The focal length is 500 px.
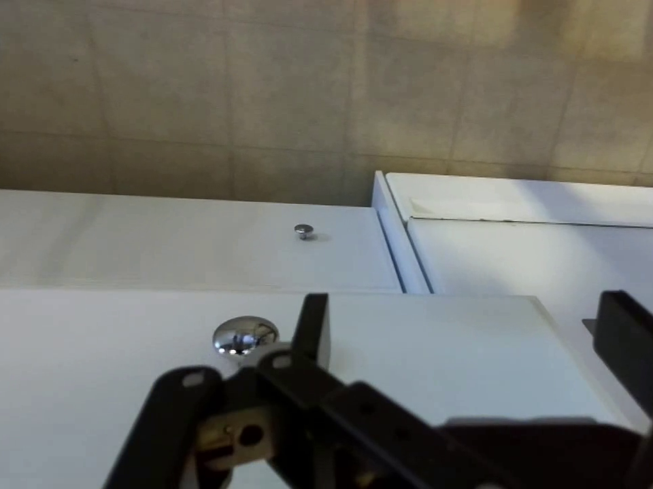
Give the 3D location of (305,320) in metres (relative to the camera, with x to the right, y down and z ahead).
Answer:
(-0.006, 0.021, 0.137)

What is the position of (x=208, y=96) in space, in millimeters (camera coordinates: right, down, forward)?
(-214, -272, 943)

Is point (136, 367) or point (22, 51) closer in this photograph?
point (136, 367)

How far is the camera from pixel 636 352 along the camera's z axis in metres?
0.129

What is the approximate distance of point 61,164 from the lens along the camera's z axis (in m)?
0.982

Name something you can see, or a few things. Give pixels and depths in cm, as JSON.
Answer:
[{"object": "round knob", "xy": [245, 335], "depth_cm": 23.9}]

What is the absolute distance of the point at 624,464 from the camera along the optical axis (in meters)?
0.081

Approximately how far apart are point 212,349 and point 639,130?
1.101 m

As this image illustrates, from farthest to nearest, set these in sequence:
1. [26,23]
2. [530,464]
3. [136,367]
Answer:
[26,23] > [136,367] > [530,464]

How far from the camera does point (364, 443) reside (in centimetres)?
8.2

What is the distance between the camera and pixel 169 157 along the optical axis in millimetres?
984

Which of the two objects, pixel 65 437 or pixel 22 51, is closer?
pixel 65 437

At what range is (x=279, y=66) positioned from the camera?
0.929m

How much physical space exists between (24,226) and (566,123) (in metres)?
1.001

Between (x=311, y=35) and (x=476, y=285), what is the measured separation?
0.553 m

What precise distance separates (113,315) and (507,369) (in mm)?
210

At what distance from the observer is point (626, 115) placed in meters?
1.008

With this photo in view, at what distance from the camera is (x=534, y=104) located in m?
0.988
